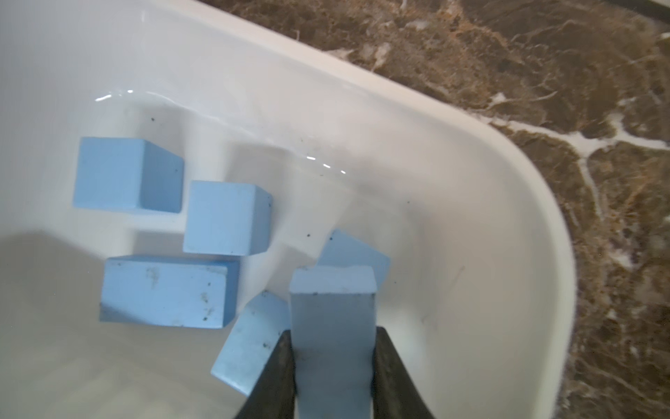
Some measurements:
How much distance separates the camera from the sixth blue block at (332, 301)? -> 7.4 centimeters
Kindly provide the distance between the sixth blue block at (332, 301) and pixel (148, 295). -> 10.0 centimeters
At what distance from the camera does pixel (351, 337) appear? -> 7.7 centimeters
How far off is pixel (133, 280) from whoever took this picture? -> 11.5 centimeters
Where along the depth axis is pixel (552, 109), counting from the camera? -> 14.7 centimeters
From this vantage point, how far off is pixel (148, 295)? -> 11.4 centimeters
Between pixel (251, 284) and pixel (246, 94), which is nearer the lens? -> pixel (246, 94)
